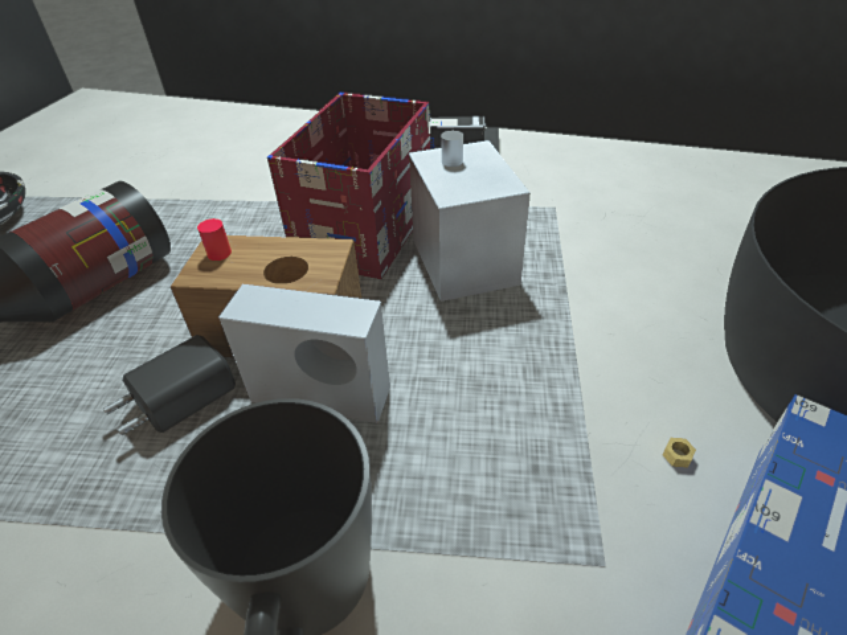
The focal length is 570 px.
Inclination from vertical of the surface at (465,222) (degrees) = 0
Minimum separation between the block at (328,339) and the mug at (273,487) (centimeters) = 4.7
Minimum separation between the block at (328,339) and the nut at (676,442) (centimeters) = 14.7
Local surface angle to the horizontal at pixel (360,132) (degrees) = 90
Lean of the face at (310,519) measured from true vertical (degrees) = 90
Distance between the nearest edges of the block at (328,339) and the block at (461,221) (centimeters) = 8.0
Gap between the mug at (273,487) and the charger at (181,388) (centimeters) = 7.9
